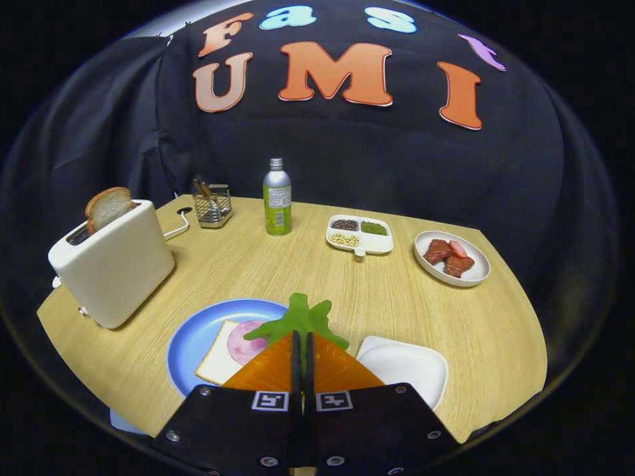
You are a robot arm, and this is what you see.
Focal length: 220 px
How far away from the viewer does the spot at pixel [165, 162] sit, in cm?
Roughly 84.3 cm.
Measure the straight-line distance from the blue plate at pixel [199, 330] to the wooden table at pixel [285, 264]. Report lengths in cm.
Roughly 22.6 cm.
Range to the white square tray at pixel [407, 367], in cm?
Roughly 22.1 cm.
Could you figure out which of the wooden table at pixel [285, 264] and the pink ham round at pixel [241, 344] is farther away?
The wooden table.
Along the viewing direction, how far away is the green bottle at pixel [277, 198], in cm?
Roughly 47.1 cm.
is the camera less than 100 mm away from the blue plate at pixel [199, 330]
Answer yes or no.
No.
